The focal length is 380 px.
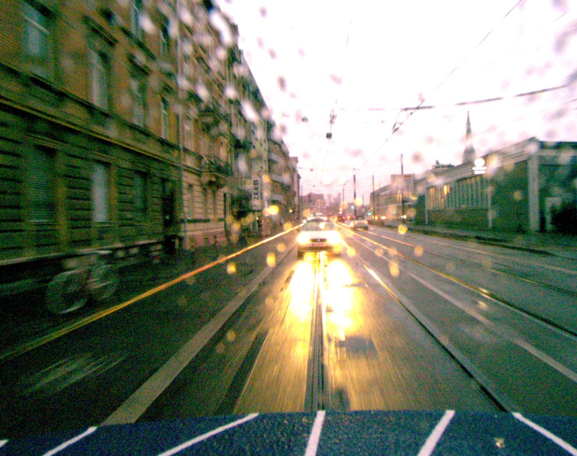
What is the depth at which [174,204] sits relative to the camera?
61.4 ft

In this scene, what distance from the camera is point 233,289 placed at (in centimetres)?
955

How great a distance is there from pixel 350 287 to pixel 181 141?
13.7 m

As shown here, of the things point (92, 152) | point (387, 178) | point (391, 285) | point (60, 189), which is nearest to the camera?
point (391, 285)

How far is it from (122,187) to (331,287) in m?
8.66

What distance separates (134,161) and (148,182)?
4.26 ft

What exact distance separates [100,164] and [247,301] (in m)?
7.59

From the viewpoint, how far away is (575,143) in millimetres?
22247

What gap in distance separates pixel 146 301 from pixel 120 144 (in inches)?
268

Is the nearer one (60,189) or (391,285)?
(391,285)

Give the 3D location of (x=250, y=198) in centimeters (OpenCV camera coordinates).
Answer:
(-295, -244, 3143)

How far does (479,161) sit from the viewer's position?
28083 mm

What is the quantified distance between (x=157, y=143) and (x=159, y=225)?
3.46 m

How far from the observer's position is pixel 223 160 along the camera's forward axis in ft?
91.6

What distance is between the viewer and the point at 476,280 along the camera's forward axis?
339 inches

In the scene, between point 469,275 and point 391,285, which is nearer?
point 391,285

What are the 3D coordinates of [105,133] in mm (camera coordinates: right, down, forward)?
(-5707, -3003, 12623)

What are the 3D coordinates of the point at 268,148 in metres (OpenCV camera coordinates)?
(-2.38, -10.79, 51.70)

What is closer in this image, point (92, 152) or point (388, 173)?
point (92, 152)

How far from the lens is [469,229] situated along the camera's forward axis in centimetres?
2851

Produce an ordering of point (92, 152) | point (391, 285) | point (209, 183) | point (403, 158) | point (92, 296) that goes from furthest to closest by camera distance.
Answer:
point (403, 158) > point (209, 183) > point (92, 152) > point (391, 285) > point (92, 296)

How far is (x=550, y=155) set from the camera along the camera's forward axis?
72.9 ft

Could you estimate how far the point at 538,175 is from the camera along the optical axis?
22.0 meters
